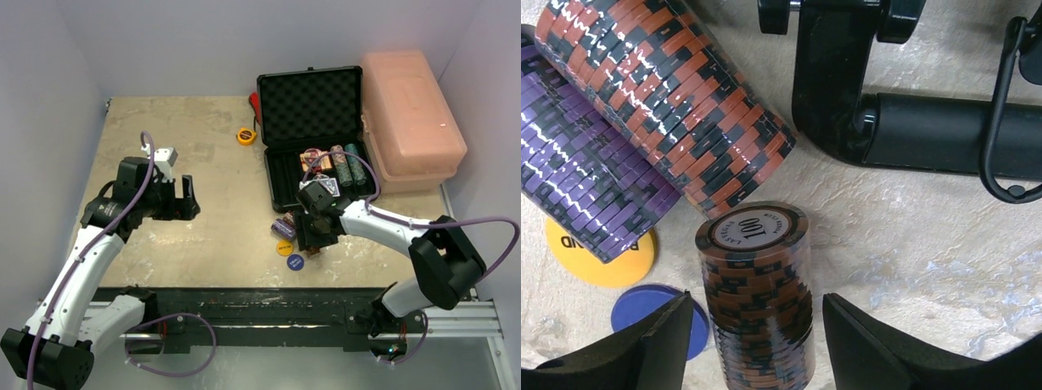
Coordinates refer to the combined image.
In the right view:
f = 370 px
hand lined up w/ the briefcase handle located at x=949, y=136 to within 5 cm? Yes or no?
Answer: no
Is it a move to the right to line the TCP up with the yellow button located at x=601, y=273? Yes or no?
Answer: no
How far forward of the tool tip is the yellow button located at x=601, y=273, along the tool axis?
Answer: 19 mm
